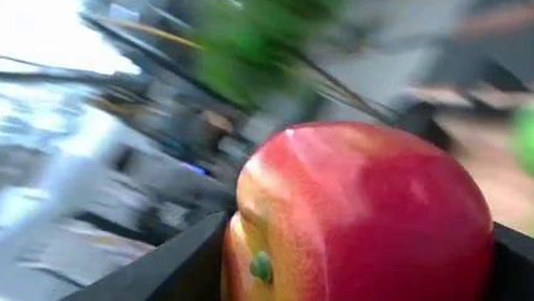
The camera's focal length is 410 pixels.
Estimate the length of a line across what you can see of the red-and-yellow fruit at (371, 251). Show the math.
Real size ≈ 5.7 cm
Edge pixels: (223, 251), (492, 251)
Apparent size = 492 - 223 = 269 px
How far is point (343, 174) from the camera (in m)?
0.080
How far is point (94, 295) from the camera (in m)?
0.061
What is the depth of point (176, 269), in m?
0.071
